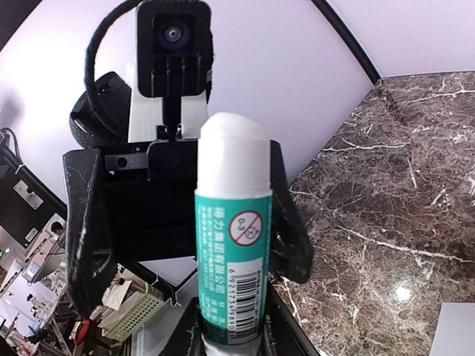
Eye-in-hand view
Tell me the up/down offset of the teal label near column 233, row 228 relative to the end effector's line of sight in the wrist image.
4.7 cm up

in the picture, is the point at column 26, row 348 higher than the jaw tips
no

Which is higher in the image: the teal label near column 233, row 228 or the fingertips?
the teal label near column 233, row 228

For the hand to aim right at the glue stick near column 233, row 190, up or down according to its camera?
up

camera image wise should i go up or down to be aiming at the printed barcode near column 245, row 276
up

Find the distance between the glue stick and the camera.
6.5 cm

